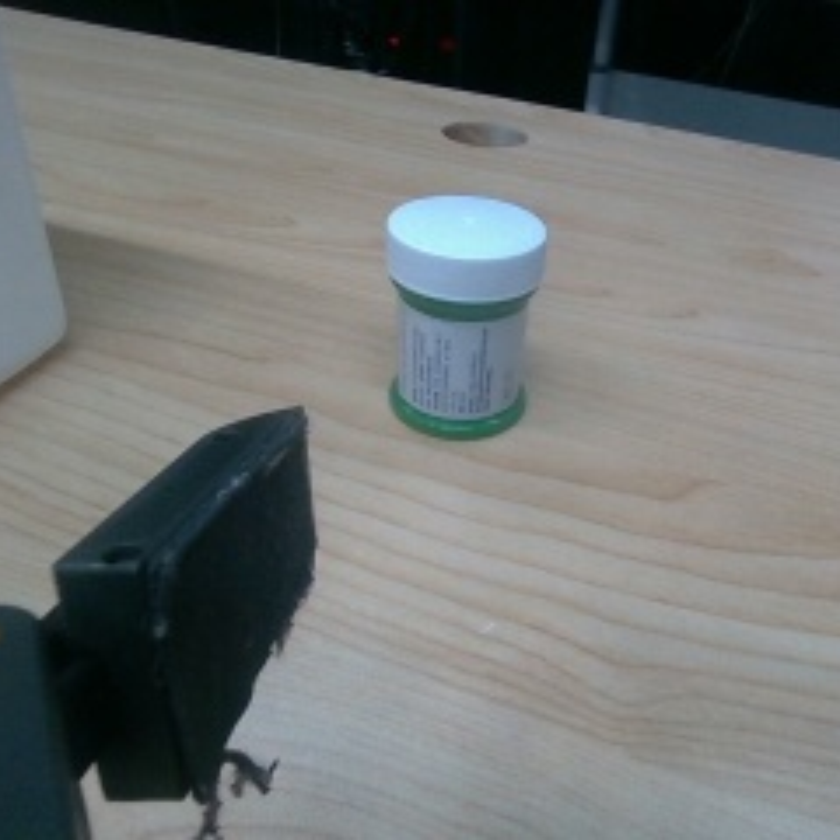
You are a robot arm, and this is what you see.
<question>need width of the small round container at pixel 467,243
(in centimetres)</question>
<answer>Around 3.2 cm, I'd say.</answer>
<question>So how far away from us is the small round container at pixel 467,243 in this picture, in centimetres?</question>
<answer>I'd estimate 18.5 cm.</answer>
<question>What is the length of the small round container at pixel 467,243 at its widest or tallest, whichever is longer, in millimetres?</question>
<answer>around 64 mm</answer>
